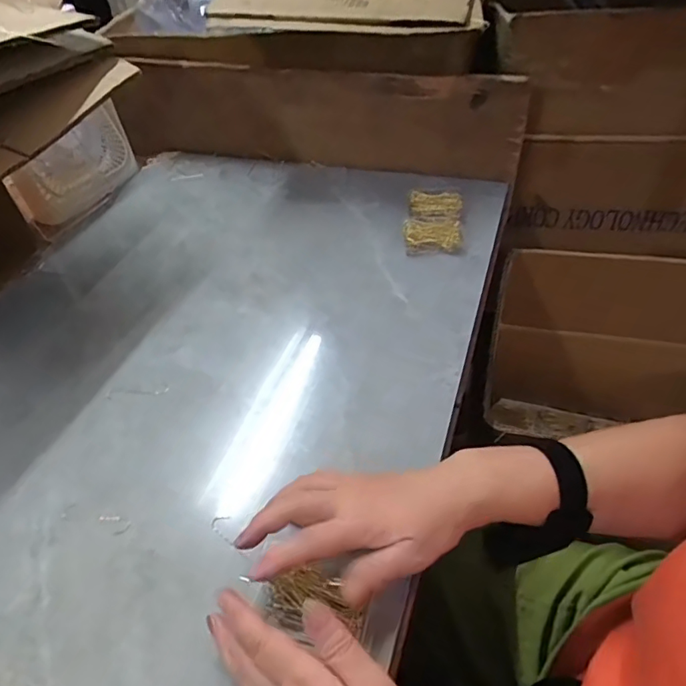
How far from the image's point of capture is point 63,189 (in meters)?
0.809

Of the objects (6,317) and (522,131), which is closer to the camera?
(6,317)

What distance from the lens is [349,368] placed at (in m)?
0.528

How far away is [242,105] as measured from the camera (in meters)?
0.837

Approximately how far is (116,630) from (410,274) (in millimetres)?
465

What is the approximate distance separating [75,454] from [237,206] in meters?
0.454

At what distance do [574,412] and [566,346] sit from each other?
0.528ft

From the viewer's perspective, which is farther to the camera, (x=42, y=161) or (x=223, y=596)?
(x=42, y=161)

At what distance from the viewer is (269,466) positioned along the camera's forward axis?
0.450 metres

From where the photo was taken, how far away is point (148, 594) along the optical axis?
0.385m

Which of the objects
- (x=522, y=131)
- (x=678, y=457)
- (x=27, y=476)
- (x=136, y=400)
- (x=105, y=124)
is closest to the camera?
(x=678, y=457)

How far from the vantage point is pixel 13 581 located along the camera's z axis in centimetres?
40.1

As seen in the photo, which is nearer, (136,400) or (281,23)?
(136,400)

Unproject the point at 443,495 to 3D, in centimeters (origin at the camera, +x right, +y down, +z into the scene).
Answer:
(6.9, 10.5, 35.0)

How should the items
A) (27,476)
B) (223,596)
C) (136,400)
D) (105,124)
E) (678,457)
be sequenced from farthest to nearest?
(105,124), (136,400), (27,476), (678,457), (223,596)

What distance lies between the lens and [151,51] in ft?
2.718

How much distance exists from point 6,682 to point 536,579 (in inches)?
18.13

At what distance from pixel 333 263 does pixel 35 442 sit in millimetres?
389

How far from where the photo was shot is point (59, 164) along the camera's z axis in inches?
31.17

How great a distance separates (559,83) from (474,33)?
0.511 ft

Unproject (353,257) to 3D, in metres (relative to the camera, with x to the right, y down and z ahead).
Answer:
(0.014, -0.113, 0.670)

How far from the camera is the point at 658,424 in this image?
37.9 centimetres

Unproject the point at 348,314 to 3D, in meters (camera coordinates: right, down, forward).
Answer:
(0.006, -0.032, 0.584)
